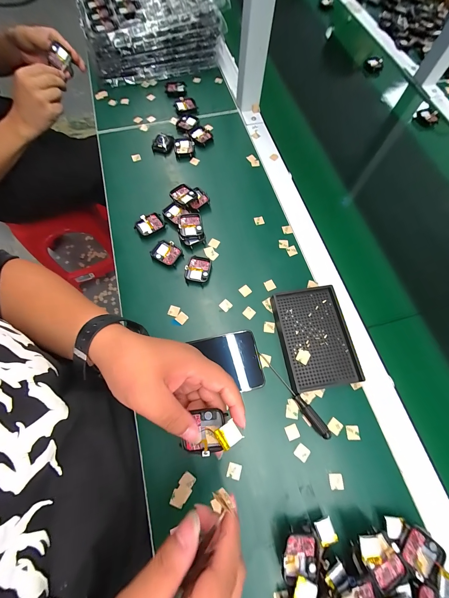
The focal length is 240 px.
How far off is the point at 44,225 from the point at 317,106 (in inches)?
61.65

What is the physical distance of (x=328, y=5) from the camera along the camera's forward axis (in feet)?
2.356

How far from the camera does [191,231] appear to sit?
388 millimetres

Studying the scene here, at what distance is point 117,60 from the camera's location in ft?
1.654

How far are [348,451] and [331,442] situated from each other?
0.82 inches

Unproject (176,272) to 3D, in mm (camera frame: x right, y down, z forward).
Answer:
(-76, -43, 382)

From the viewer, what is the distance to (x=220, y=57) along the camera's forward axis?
55.2cm

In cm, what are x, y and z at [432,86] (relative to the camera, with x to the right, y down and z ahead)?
(48.8, -50.0, 56.3)

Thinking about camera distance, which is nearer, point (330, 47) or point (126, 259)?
point (126, 259)

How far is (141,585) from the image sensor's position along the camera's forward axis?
167 millimetres

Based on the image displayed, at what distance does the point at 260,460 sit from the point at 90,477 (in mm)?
187

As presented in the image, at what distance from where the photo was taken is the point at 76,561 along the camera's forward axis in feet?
0.667

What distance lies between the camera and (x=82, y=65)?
0.552m

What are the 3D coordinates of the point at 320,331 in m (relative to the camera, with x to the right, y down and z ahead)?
(0.134, 0.045, 0.336)

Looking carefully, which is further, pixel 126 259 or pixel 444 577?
pixel 126 259

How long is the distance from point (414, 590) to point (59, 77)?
0.984 meters

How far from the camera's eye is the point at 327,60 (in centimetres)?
116.5

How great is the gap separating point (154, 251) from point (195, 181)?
0.170 meters

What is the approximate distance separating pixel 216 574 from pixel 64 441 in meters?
0.171

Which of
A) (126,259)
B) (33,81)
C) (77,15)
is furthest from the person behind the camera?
(77,15)

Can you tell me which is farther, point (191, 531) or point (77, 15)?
point (77, 15)

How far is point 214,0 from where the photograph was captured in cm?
48.6

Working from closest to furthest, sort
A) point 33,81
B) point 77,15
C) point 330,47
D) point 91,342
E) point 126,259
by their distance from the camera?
point 91,342
point 126,259
point 33,81
point 77,15
point 330,47
